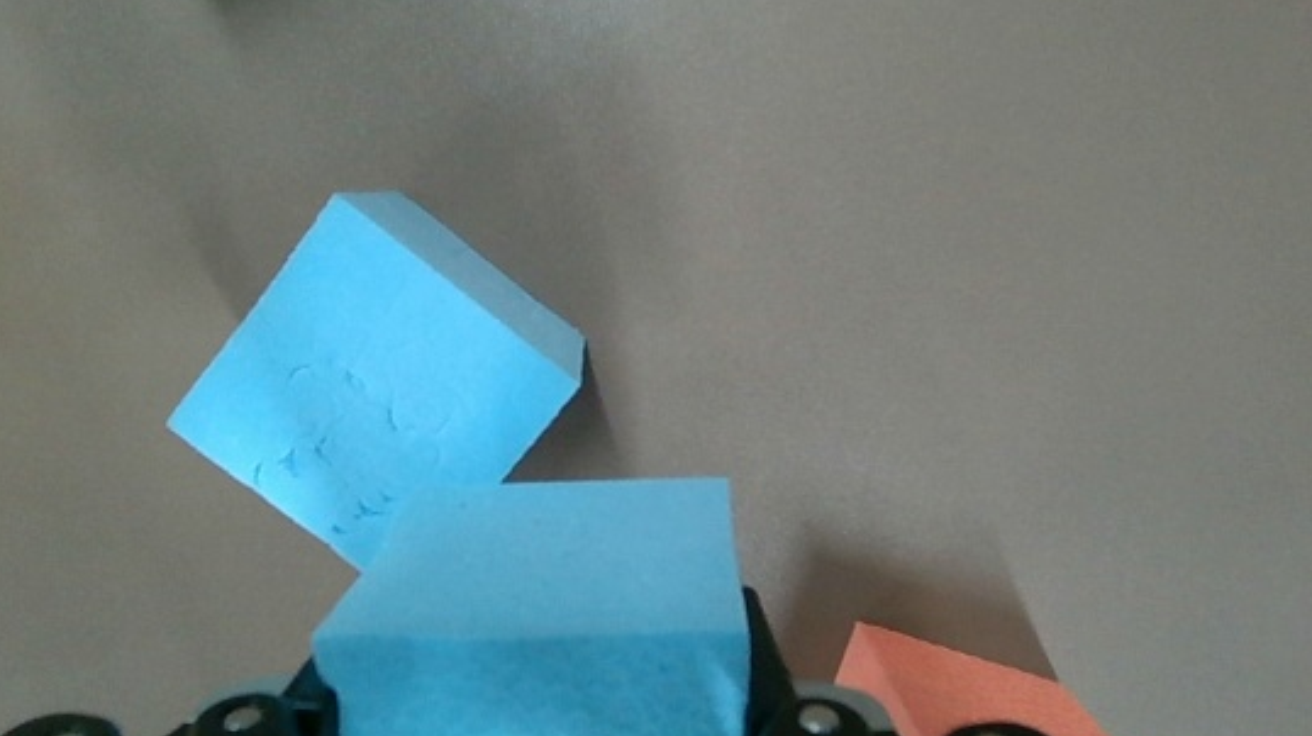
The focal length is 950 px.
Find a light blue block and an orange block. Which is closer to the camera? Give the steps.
Light blue block: pixel (537, 664), depth: about 11.8 cm
Orange block: pixel (937, 690), depth: about 22.8 cm
Comparison: 11.8 < 22.8
Answer: light blue block
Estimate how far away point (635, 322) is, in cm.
24.7
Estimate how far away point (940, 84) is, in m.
0.24
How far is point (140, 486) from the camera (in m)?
0.25
